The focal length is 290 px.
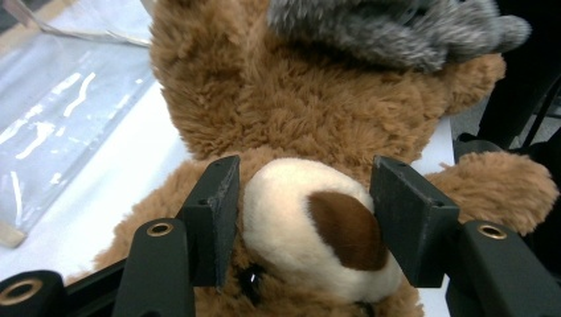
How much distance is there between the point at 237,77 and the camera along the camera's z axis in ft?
0.561

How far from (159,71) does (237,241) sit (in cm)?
12.0

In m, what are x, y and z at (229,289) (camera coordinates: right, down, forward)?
(-0.016, 0.043, 0.093)

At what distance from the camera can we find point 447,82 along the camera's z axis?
17.6cm

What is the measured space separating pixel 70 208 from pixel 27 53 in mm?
248

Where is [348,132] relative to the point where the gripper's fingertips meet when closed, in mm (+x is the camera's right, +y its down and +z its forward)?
(30, -21, 55)

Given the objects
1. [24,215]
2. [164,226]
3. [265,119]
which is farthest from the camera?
[24,215]

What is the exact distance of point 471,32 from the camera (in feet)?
0.473

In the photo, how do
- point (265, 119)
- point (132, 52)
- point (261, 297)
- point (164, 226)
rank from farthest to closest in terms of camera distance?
point (132, 52) > point (265, 119) > point (261, 297) > point (164, 226)

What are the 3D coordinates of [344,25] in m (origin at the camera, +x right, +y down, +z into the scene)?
(0.033, -0.068, 0.146)

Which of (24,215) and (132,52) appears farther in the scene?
(132,52)

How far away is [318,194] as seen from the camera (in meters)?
0.097

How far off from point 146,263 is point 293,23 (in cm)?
13.6

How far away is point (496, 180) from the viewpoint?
14.3cm

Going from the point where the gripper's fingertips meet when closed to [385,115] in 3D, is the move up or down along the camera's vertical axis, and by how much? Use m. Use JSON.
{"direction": "up", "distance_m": 0.031}

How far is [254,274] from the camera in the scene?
95mm

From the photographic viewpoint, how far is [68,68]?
0.323 metres

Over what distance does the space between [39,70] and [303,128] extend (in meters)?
0.334

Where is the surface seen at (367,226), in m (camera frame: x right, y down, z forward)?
(0.029, 0.022, 0.093)

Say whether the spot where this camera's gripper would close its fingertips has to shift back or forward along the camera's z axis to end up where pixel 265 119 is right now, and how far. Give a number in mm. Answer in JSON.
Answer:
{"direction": "forward", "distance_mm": 61}

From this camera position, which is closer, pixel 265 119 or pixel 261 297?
pixel 261 297

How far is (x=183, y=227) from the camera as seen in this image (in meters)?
0.068

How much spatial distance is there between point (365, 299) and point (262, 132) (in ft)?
0.356

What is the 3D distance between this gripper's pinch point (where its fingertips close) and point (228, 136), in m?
0.078

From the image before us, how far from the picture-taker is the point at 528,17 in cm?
34.0

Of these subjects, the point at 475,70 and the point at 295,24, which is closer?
the point at 295,24

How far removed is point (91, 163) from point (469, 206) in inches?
10.90
